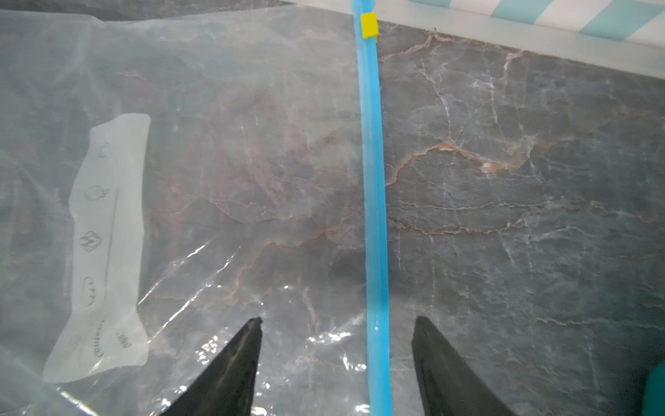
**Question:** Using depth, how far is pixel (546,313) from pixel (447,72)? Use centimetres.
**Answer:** about 13.6 cm

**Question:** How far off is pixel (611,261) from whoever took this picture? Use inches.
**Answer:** about 4.9 in

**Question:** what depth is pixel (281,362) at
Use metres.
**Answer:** about 0.125 m

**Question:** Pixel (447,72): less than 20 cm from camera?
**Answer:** yep

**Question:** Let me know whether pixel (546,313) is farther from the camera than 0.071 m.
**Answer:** yep

